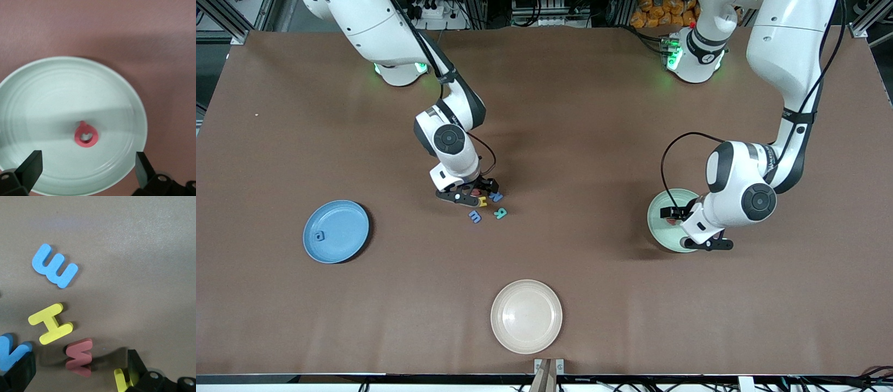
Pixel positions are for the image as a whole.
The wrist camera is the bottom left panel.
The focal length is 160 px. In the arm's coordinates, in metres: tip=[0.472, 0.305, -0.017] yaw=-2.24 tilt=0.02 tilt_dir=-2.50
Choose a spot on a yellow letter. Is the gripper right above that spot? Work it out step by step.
Yellow letter: pixel (121, 379)
Going straight down, the gripper lands at: (81, 352)
Gap right in the image ≈ 0.038 m
Gap up in the image ≈ -0.019 m
Image right, in the arm's axes = (cos(yaw), sin(yaw)) = (cos(-2.24), sin(-2.24)) = (-0.620, -0.784)
Image up, in the arm's axes = (-sin(yaw), cos(yaw)) = (0.784, -0.620)
Move = gap right × image right + gap up × image up = 0.038 × (-0.620, -0.784) + (-0.019) × (0.784, -0.620) = (-0.038, -0.018) m
Goal = tip + move = (0.472, 0.305) + (-0.038, -0.018) = (0.434, 0.287) m
Length of the move = √((-0.038)² + (-0.018)²) = 0.042 m
Lined up (within 0.02 m)? 0.042 ≥ 0.02, so no
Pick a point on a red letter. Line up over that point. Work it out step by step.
Red letter: pixel (79, 353)
Going straight down, the gripper lands at: (81, 352)
Gap right in the image ≈ -0.002 m
Gap up in the image ≈ 0.009 m
Image right, in the arm's axes = (cos(yaw), sin(yaw)) = (cos(-2.24), sin(-2.24)) = (-0.620, -0.784)
Image up, in the arm's axes = (-sin(yaw), cos(yaw)) = (0.784, -0.620)
Move = gap right × image right + gap up × image up = -0.002 × (-0.620, -0.784) + 0.009 × (0.784, -0.620) = (0.008, -0.004) m
Goal = tip + move = (0.472, 0.305) + (0.008, -0.004) = (0.480, 0.301) m
Length of the move = √(0.008² + (-0.004)²) = 0.009 m
Already lined up (within 0.02 m)? 0.009 < 0.02, so yes
